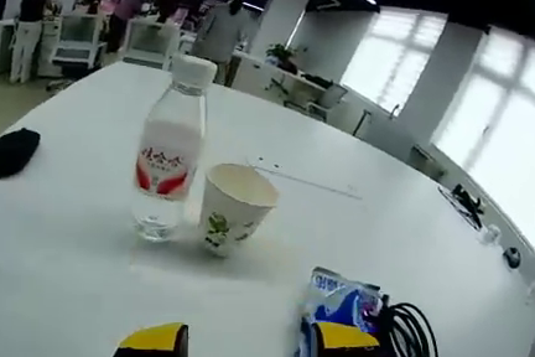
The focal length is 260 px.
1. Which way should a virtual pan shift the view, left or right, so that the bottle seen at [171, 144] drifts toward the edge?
right
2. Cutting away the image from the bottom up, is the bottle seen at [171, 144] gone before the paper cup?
no
